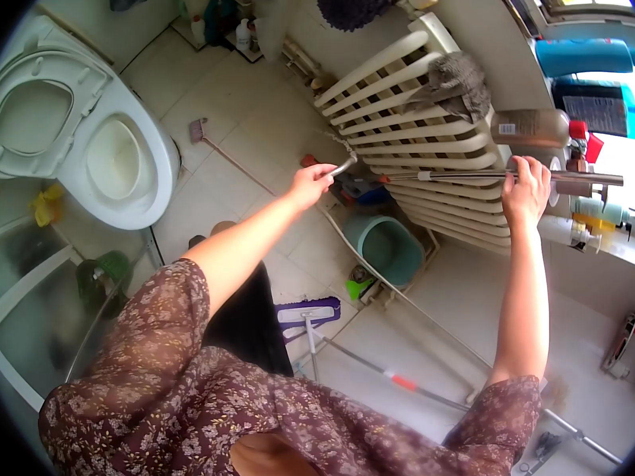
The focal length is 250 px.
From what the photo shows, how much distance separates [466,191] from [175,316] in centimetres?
75.4

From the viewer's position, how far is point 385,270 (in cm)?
162.5

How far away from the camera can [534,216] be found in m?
0.254

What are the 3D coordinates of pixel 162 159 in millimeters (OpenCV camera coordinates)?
(-449, -216, 569)

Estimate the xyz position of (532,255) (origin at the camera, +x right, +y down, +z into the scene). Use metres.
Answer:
(0.278, 0.028, 0.225)

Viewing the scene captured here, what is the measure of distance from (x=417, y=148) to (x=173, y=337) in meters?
0.719

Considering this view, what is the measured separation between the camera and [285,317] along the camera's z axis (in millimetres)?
1245

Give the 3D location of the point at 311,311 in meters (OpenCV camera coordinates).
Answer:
(-0.035, 0.394, 1.262)

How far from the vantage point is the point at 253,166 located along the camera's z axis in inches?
39.19

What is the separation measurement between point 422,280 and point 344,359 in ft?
2.203

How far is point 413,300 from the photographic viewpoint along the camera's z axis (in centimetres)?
136.6

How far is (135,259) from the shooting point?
79.3cm

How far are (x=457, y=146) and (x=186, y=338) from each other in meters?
0.629

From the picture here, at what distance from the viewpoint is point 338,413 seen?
8.24 inches

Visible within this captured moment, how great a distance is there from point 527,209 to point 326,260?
1.043 meters

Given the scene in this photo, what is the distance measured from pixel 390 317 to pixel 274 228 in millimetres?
984

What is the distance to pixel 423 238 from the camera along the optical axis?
133.2 centimetres

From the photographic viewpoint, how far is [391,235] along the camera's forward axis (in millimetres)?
1231
